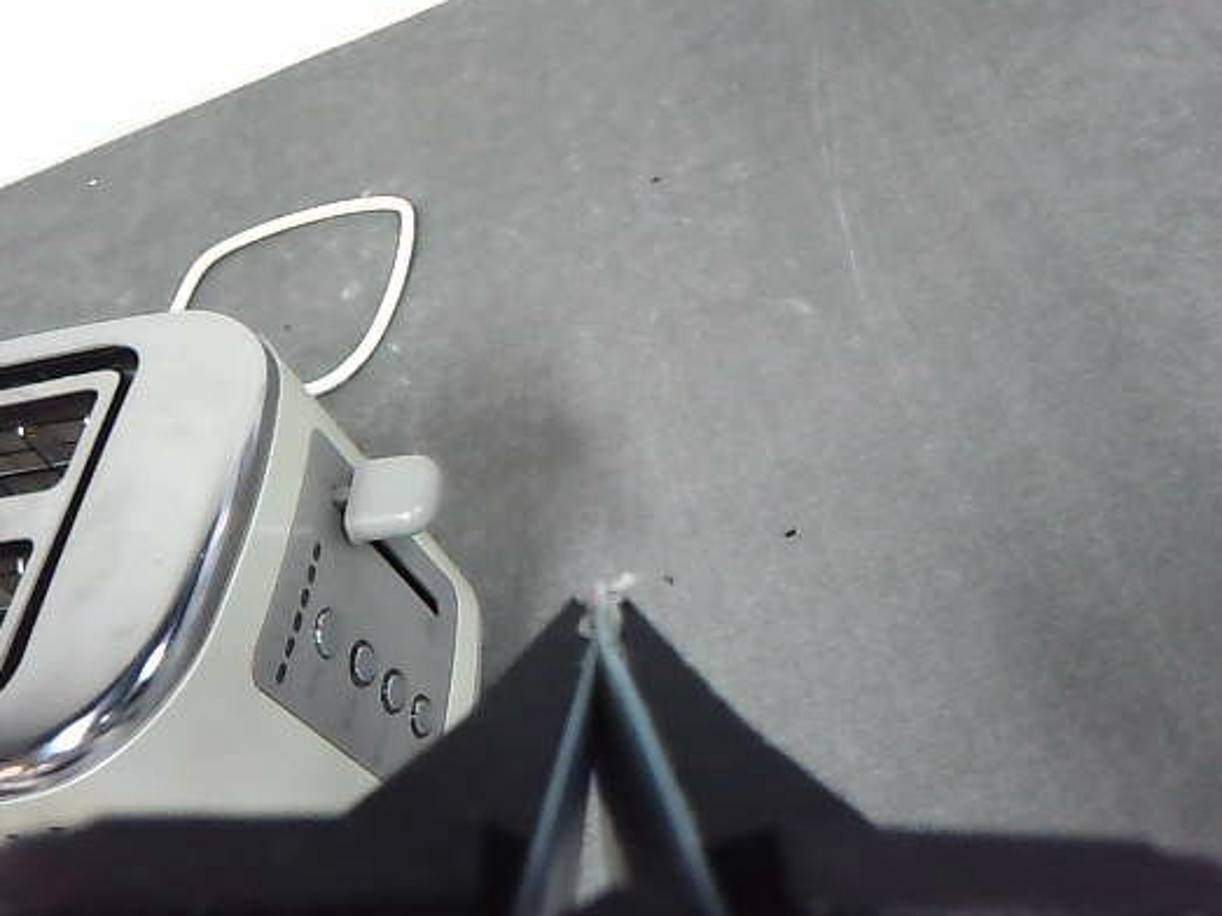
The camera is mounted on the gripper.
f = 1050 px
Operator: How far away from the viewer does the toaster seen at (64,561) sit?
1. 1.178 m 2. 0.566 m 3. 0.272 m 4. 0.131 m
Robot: 3
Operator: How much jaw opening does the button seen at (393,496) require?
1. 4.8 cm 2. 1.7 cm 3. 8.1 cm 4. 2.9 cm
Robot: 4
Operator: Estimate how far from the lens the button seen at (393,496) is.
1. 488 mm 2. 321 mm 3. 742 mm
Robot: 2
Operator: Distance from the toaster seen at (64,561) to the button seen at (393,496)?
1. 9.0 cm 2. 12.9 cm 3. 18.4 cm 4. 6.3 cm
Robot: 1
